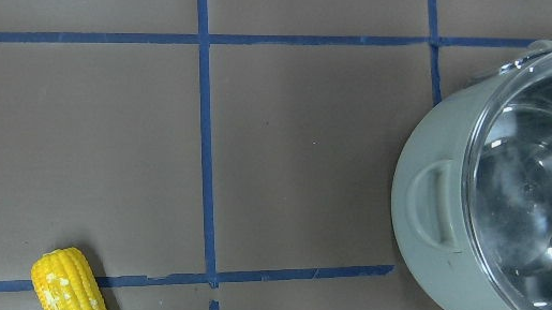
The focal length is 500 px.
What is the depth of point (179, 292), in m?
0.481
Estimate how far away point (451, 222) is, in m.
0.392
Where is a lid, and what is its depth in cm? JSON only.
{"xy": [507, 165], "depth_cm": 47.8}
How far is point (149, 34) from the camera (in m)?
0.496
